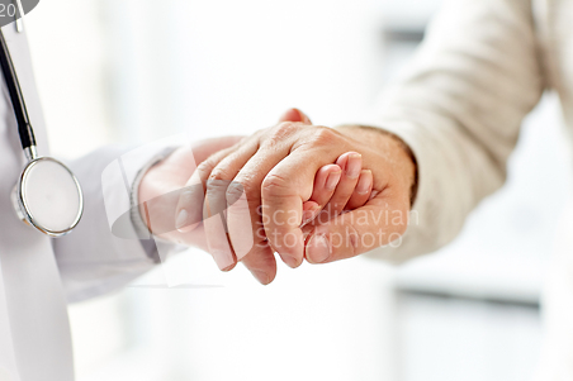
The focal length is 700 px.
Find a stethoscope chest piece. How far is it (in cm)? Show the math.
Pixel: (48, 196)
Opposite edges: (32, 160), (65, 233)
Apparent size = √((65 − 32)² + (233 − 160)²) = 80 px
True size ≈ 4.5 cm
Depth = focal length × true size / apparent size = 700 × 4.5 / 80 = 39.4 cm
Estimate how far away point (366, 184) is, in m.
0.374
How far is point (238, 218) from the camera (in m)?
0.350
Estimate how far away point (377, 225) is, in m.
0.377
